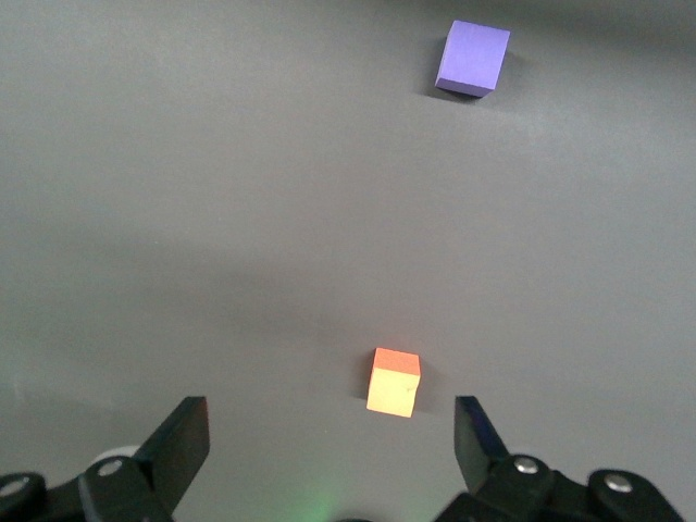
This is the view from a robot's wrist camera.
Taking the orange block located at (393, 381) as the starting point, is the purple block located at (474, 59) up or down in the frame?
Up
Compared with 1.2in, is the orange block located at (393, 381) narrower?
Nope
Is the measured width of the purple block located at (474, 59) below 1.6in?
Nope
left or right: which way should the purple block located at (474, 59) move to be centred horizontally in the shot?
Left
